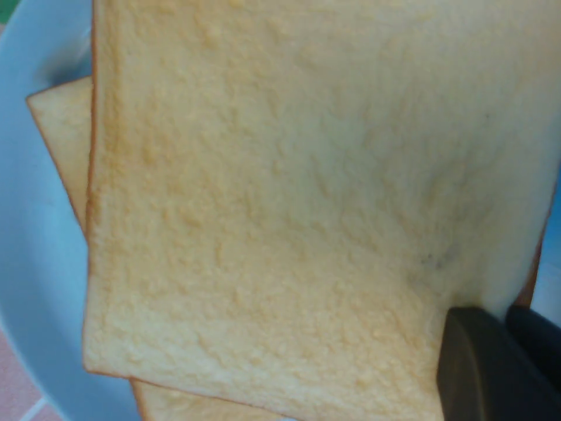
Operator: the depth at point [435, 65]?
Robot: Estimated at 10.9 centimeters.
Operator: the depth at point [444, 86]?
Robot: Estimated at 10.9 centimeters.
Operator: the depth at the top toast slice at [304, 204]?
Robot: Estimated at 11.8 centimeters.
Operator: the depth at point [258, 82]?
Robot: Estimated at 11.6 centimeters.
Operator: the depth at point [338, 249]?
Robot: Estimated at 11.7 centimeters.
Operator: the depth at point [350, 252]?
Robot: Estimated at 11.7 centimeters.
